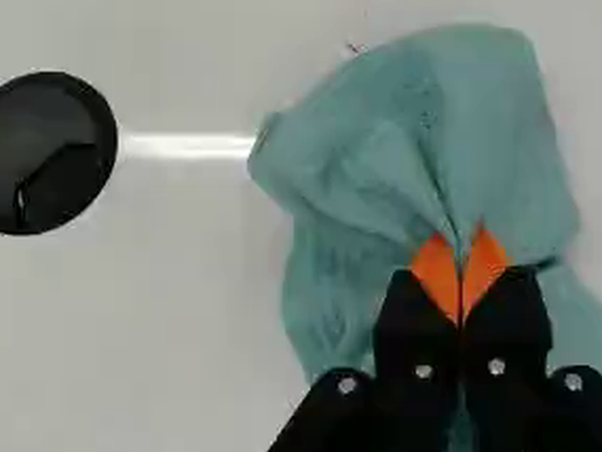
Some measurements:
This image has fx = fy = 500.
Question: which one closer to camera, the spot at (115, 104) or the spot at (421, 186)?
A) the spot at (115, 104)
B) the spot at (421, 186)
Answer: B

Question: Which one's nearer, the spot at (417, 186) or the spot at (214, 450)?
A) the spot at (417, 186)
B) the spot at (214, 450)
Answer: A

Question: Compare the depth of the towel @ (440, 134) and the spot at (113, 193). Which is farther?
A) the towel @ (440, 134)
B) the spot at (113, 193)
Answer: B

